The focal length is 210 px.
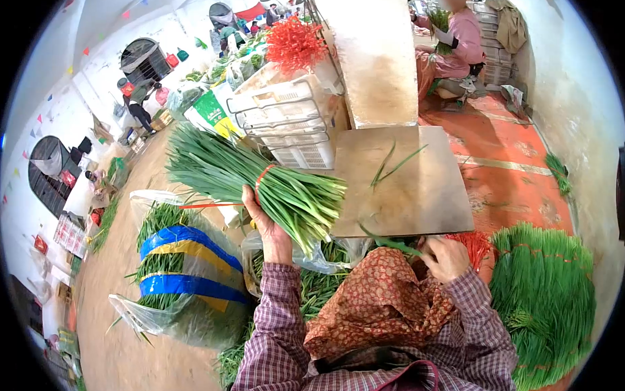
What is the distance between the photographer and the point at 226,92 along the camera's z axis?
125.1 centimetres

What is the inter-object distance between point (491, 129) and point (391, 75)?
43.28 inches

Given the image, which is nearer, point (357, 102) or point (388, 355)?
point (388, 355)

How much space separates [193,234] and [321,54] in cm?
71.9

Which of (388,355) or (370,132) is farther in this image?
(370,132)

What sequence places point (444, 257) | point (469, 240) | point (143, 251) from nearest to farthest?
point (444, 257) < point (143, 251) < point (469, 240)

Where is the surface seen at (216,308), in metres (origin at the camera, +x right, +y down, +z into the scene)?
(-0.324, 0.379, 0.573)

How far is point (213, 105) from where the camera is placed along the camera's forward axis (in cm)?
122.5

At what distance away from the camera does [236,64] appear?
1828 mm

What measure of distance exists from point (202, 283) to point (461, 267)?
2.230ft

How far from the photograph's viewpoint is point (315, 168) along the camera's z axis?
1248 mm

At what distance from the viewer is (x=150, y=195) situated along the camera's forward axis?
607 millimetres

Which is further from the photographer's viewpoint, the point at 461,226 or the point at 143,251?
the point at 143,251

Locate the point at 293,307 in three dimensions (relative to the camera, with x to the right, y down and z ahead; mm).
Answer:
(-36, 211, 350)

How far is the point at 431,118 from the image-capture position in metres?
1.25

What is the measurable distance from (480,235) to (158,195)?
1.34 m

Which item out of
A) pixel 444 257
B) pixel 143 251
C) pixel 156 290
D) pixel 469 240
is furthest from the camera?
pixel 469 240

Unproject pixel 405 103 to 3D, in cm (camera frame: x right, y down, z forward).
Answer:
(34.0, -33.8, 65.8)

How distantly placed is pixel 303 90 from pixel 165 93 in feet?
16.47

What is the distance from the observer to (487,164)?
2.932 ft

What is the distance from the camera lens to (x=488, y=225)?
709 mm

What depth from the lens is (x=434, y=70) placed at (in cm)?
100.0

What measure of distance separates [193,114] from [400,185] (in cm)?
131.0
